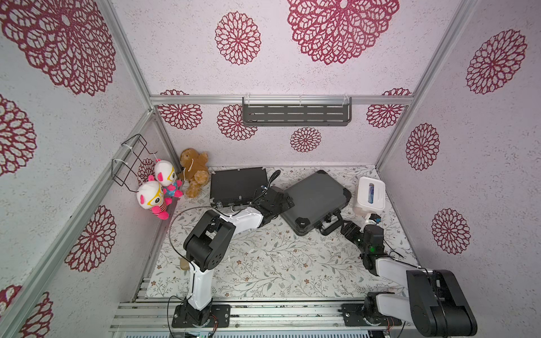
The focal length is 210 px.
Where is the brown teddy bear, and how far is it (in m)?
(195, 173), 1.004 m
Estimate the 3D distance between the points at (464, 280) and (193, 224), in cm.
109.4
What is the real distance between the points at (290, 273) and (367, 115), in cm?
83.2
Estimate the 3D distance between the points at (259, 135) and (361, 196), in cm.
60.2
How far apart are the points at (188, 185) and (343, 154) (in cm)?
88.8
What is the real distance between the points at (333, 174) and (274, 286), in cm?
70.0
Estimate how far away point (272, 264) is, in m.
0.879
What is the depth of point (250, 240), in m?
0.948
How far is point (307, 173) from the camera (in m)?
1.219
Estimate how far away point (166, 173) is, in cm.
94.7
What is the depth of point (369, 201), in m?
1.006
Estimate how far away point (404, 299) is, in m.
0.551
